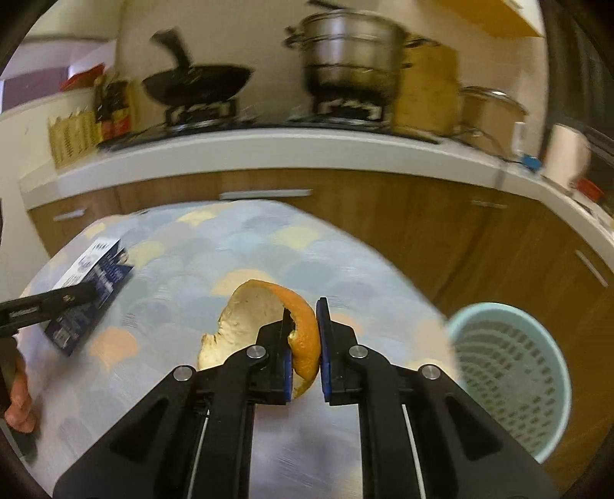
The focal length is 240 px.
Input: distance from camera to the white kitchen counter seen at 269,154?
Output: about 33.2 cm
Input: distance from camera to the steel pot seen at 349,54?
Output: about 40.4 cm
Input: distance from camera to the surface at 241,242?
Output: about 27.0 cm
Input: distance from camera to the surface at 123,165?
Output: about 29.7 cm
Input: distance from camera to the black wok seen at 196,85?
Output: about 38.7 cm
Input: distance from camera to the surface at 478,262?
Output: about 54.5 cm
